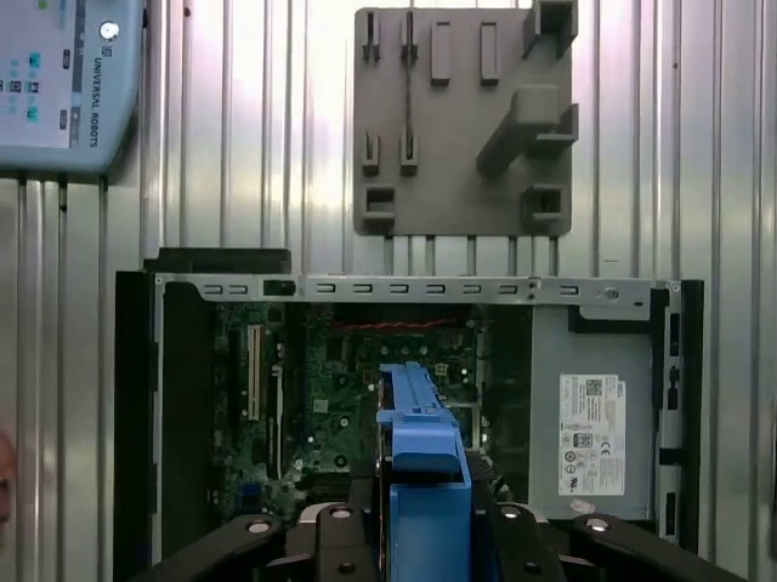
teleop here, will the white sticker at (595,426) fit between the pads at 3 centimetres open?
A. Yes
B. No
B.
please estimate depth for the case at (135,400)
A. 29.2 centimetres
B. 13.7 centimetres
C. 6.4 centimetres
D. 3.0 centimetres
A.
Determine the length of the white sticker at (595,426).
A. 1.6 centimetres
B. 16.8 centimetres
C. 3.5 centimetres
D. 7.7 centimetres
D.
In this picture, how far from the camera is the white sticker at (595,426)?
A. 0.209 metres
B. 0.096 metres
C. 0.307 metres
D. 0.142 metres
C.
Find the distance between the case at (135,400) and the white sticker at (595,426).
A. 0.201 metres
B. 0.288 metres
B.
